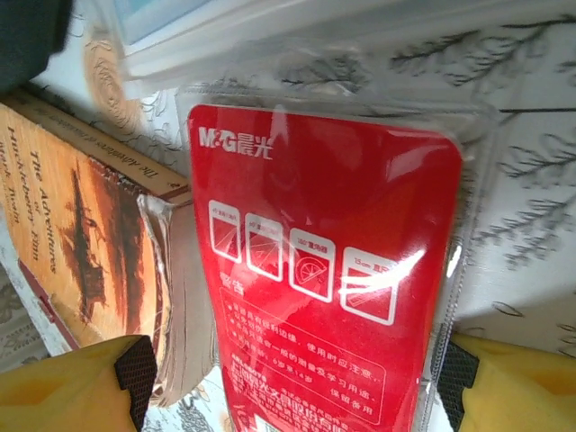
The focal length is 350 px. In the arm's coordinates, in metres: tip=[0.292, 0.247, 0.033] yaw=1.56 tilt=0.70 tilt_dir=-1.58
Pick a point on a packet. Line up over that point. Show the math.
Packet: pixel (324, 270)
Where the gripper would land: (311, 334)
Offset right in the picture ~ 0.003 m
Offset up in the picture ~ 0.022 m
Picture right, in the arm's axes = (cos(yaw), sin(yaw)) = (cos(1.56), sin(1.56)) = (0.011, 1.000)
Picture up, in the arm's axes = (-sin(yaw), cos(yaw)) = (-1.000, 0.011)
Move = offset right * picture right + offset up * picture up = 0.003 * (0.011, 1.000) + 0.022 * (-1.000, 0.011) = (-0.022, 0.003) m
Target = tip + move = (0.292, 0.247) + (-0.022, 0.003) = (0.270, 0.250) m
Distance to move = sqrt((-0.022)**2 + 0.003**2) = 0.022 m
Lined up before the move (within 0.02 m)? 0.022 >= 0.02, so no
